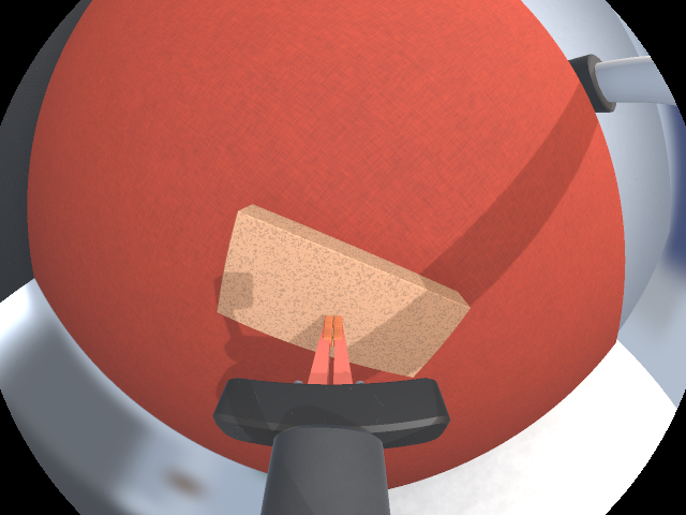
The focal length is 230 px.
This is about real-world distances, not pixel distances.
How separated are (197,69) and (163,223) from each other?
6.57 inches

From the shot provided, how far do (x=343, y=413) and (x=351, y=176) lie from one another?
168mm

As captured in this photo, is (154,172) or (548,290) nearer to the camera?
(154,172)

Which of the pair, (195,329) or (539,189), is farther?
(195,329)

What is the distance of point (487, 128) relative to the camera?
0.160 metres

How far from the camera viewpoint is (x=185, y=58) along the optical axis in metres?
0.128

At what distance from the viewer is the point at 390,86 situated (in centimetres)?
15.1

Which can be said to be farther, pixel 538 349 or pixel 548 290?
pixel 538 349

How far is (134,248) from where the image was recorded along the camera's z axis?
8.09 inches

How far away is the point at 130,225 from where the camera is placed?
194 millimetres

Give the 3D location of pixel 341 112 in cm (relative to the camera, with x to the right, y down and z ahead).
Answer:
(-0.1, -11.9, 16.1)

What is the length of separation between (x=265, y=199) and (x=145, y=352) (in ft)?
1.248

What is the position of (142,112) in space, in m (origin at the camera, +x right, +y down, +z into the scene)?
(-0.222, -0.161, 0.145)

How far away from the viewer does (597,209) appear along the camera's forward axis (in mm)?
179

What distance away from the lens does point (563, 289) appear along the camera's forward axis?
8.94 inches

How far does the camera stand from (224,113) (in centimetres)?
15.7

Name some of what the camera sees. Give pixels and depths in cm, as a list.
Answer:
- box (333, 279): 18.1 cm

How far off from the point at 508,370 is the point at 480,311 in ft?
0.604
